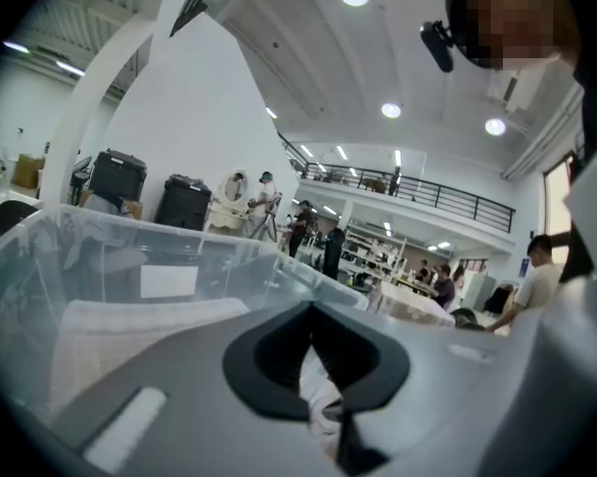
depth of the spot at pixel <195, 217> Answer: About 66.7 in.
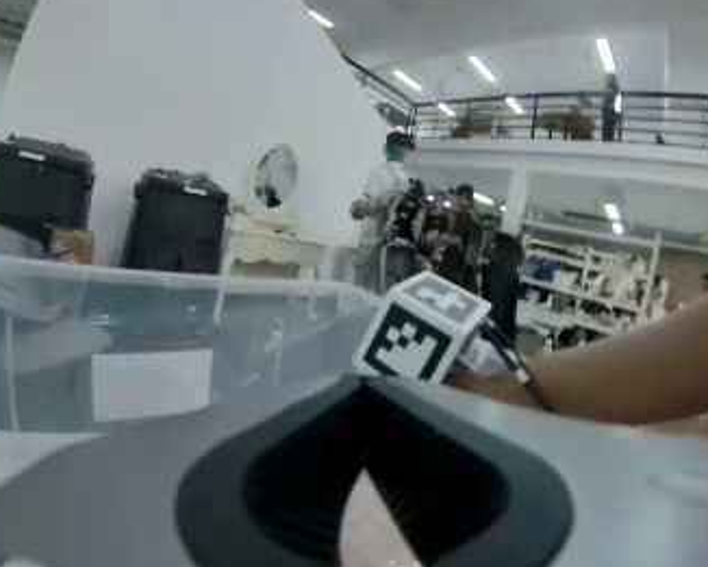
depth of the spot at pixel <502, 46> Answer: About 215.6 in.
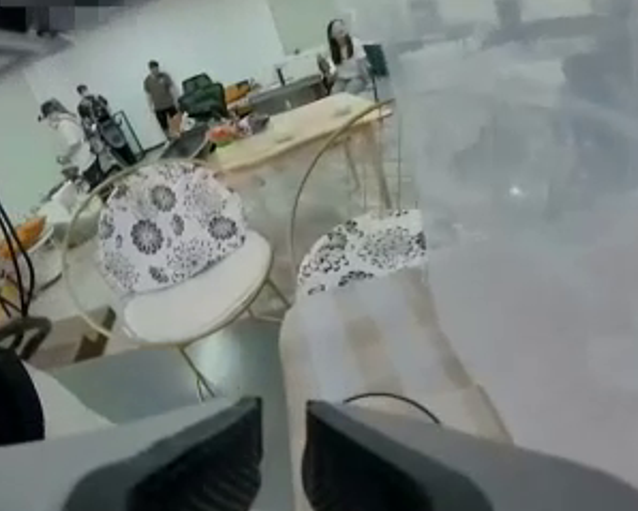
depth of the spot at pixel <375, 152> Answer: About 68.4 in.
